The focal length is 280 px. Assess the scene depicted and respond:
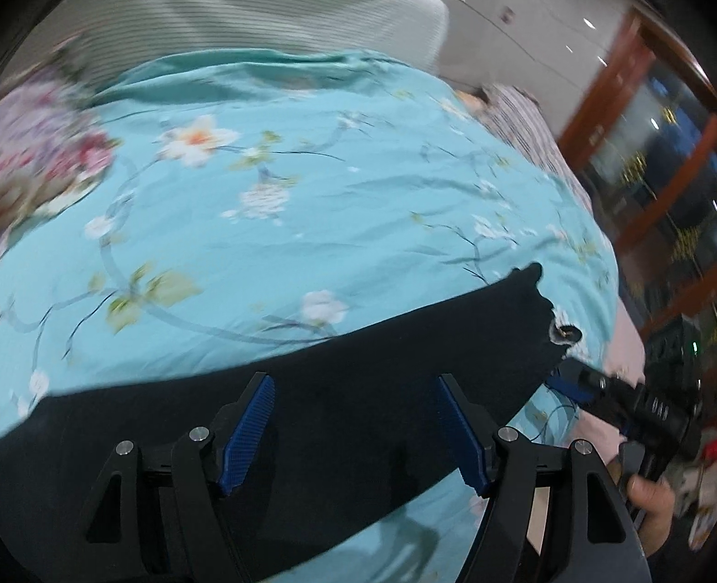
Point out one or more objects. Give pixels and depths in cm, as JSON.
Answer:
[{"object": "black pants", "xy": [314, 389], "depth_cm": 16.3}, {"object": "blue flowery bed cover", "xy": [268, 202], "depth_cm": 24.6}]

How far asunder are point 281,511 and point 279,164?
30.7 centimetres

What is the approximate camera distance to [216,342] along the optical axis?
0.169 meters

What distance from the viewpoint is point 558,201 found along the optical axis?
441 mm

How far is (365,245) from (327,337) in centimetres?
9.0

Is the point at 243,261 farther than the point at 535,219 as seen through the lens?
No

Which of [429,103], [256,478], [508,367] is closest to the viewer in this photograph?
[256,478]

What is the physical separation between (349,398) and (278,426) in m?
0.047

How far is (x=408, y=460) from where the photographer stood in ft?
0.495

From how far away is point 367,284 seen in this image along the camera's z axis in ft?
0.710

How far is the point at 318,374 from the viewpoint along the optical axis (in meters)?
0.169

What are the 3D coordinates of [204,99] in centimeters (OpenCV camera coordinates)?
(-22.6, -28.7, 30.0)

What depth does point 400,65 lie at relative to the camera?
0.512 metres

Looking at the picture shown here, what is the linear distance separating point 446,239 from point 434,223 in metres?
0.021

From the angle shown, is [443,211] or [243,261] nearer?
[243,261]

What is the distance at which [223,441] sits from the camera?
0.218 ft

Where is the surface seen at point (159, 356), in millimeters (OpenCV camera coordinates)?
(-135, 43, 152)

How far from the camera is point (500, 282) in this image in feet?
0.839
